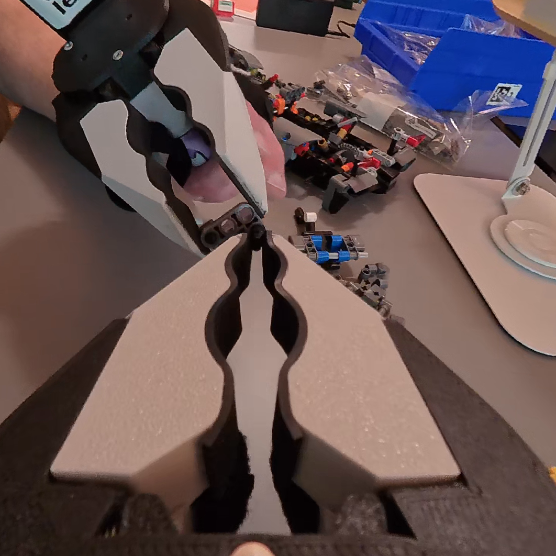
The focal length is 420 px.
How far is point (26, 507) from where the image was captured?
0.057m

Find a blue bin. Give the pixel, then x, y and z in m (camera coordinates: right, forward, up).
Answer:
(478,54), at (0.246, 0.537, 0.276)

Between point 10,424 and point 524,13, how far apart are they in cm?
41.5

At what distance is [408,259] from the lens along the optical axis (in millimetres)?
352

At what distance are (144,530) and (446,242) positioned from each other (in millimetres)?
370

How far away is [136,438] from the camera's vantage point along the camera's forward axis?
2.65 inches

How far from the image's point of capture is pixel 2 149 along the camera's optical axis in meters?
0.345

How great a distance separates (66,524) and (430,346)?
268mm

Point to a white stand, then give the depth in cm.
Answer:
(555, 266), 36.7 cm

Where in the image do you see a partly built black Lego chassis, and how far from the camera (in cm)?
(342, 152), 40.9 cm

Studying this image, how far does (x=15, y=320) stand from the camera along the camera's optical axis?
237 mm

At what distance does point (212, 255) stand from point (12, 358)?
16.9 centimetres

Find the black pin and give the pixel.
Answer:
(258, 231)

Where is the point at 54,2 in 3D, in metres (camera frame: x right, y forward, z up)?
(-0.112, 0.205, 0.136)

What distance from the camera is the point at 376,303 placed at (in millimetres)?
298

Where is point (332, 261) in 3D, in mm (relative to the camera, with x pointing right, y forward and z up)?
(39, 312, 12)

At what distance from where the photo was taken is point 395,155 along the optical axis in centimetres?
40.5

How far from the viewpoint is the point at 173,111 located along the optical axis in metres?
0.222

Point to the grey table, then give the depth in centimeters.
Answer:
(26, 266), 26.5 centimeters
